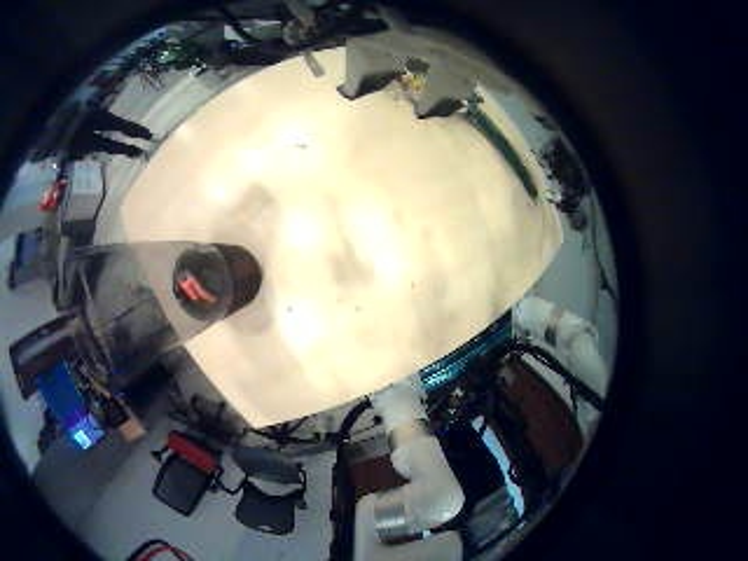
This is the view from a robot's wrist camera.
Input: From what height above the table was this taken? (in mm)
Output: The camera is at 289 mm.
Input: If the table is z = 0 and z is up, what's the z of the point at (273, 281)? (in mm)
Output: Its height is 0 mm.
